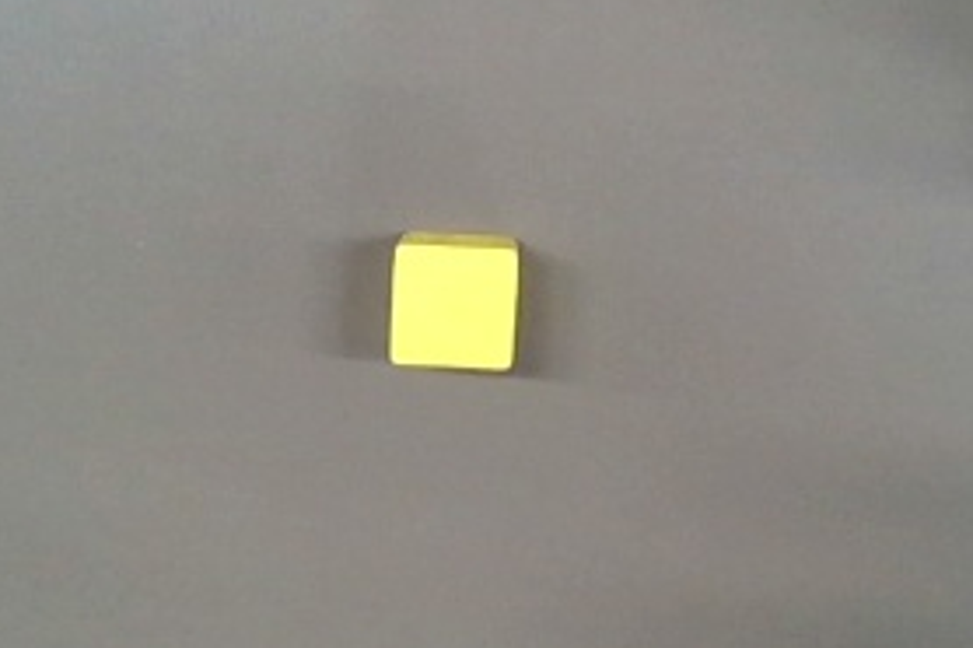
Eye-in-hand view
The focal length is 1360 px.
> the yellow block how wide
49 mm
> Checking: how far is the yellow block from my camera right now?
546 mm
